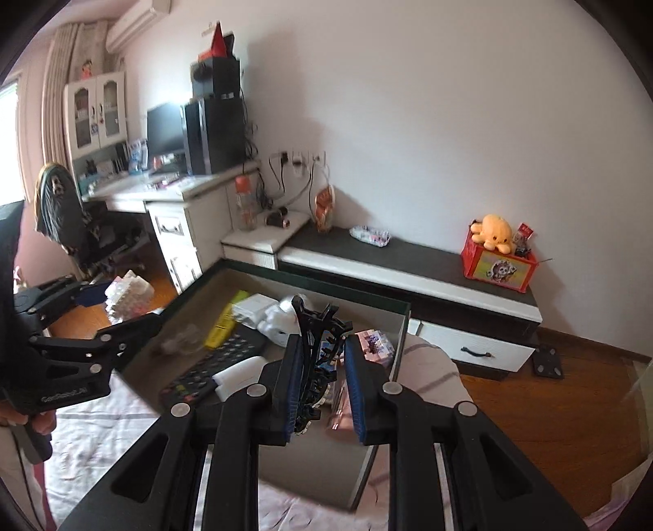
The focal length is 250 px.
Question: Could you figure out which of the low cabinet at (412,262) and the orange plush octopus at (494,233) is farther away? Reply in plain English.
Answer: The low cabinet, by depth.

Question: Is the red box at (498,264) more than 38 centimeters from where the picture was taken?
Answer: Yep.

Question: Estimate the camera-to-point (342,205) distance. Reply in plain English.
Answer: The camera is 120.4 centimeters from point (342,205).

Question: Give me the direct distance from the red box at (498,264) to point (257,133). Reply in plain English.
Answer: roughly 129.9 centimeters

